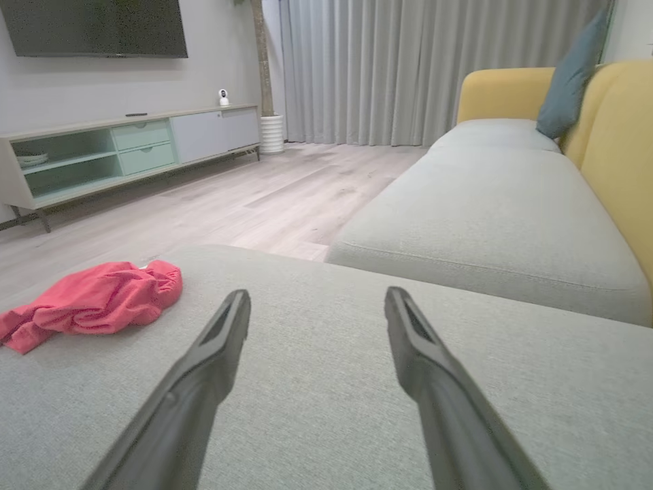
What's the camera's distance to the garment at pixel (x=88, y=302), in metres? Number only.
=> 0.344
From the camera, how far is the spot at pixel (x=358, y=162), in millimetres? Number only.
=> 3083
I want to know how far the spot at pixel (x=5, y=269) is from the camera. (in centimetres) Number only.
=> 138.1
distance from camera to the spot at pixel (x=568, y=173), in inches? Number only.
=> 41.7
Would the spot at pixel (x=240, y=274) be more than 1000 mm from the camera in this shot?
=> No
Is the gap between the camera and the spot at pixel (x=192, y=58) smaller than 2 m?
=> No
